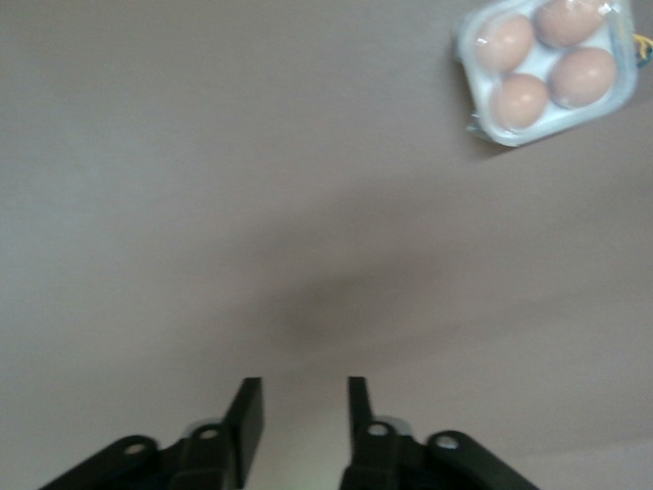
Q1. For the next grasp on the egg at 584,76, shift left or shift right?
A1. Right, no doubt.

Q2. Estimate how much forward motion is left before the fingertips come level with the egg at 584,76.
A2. 128 millimeters from the fingertips.

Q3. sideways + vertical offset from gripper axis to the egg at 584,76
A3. Shift 189 millimeters right and 174 millimeters up.

